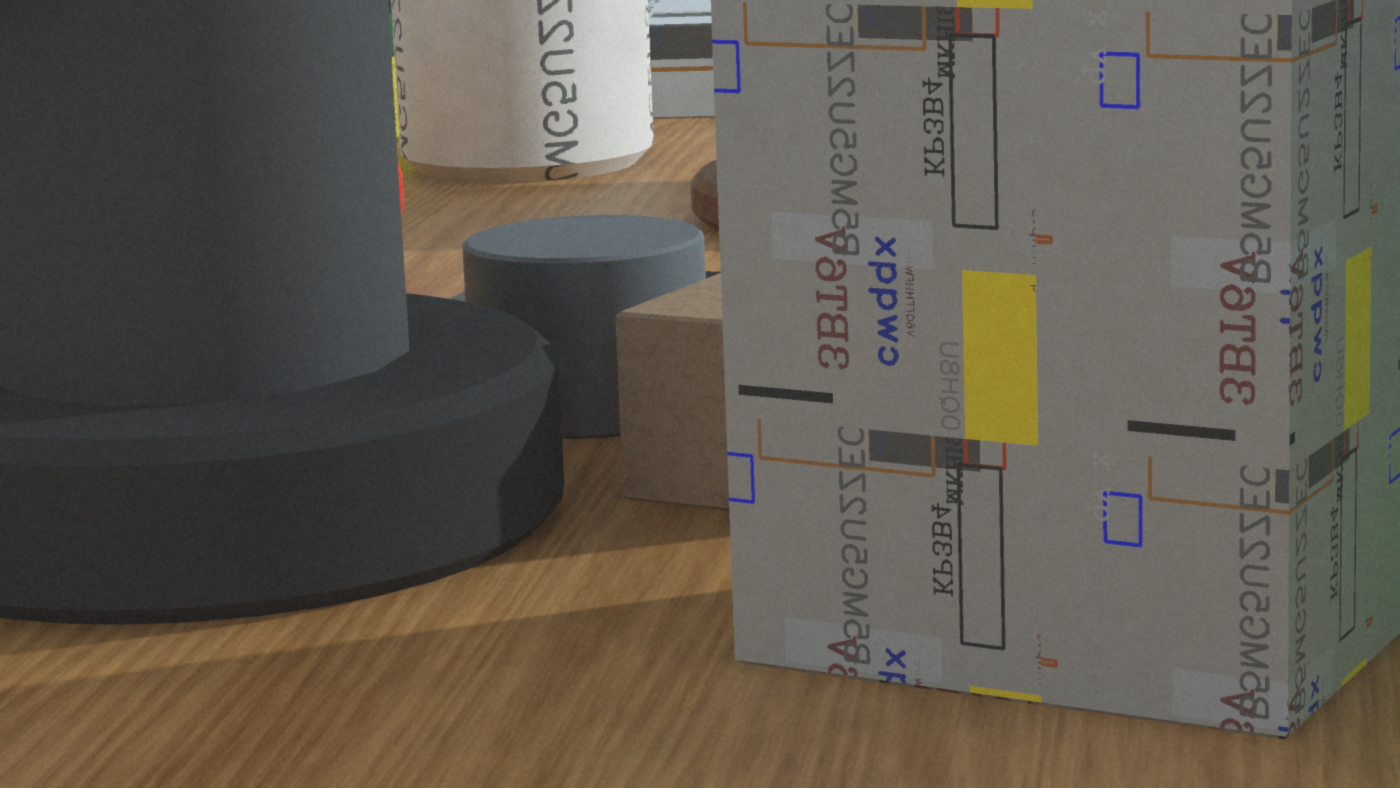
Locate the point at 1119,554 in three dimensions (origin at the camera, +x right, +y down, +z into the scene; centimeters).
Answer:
(6.7, 2.5, 50.0)

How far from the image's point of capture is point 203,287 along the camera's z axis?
0.588 metres

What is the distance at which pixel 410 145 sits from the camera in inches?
41.63

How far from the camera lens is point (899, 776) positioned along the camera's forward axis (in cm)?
48.4

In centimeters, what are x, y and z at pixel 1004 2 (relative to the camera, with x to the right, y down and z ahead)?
(4.7, -6.1, 48.8)

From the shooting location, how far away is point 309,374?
60.1cm

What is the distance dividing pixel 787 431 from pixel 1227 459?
0.253 ft

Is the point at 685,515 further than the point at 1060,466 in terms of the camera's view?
Yes

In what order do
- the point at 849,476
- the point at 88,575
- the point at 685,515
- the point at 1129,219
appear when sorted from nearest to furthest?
the point at 1129,219
the point at 849,476
the point at 88,575
the point at 685,515

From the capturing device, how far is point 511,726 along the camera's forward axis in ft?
1.684

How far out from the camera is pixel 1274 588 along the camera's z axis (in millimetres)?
488

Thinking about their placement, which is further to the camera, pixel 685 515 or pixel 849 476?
pixel 685 515

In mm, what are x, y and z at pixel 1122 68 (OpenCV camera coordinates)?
(65, -50, 481)

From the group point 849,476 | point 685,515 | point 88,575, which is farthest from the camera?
point 685,515

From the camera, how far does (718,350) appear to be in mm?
628

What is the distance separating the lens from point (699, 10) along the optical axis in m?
1.205

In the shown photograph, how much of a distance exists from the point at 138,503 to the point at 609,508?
11.2 cm

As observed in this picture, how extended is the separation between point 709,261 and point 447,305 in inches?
9.06

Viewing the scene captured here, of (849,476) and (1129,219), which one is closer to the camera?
(1129,219)

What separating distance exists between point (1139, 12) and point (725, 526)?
18.1 centimetres

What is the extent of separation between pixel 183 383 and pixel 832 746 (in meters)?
0.162

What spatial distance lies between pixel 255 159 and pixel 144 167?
0.020 m

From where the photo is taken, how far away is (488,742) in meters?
0.506
